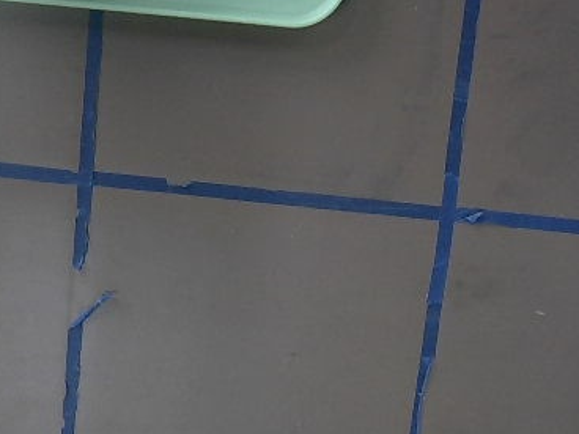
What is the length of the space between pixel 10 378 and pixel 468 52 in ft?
1.252

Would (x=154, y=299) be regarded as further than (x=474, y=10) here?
Yes

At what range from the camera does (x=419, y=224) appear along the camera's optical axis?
1.600 feet

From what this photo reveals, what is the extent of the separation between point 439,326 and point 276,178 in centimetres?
15.0

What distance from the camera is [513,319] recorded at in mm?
493

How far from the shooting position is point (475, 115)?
47.7 cm

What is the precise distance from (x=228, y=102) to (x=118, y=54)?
78 mm

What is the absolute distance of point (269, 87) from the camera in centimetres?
48.1

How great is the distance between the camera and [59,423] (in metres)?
0.516

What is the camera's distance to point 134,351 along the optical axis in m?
0.507

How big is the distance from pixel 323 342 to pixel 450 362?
0.089 metres

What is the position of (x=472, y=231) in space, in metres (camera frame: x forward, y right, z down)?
(0.487, 0.123, 0.010)

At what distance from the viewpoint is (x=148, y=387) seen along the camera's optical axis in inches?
20.07

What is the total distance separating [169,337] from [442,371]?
19.0cm

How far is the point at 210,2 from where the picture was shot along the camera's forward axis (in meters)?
0.474

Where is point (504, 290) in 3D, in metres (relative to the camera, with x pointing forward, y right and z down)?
(0.490, 0.146, 0.050)

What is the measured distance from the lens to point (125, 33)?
1.579 ft

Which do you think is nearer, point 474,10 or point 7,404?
point 474,10

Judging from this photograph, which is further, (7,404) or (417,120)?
(7,404)

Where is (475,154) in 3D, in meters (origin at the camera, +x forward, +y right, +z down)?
(0.480, 0.123, -0.041)

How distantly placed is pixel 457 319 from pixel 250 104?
20.1 centimetres
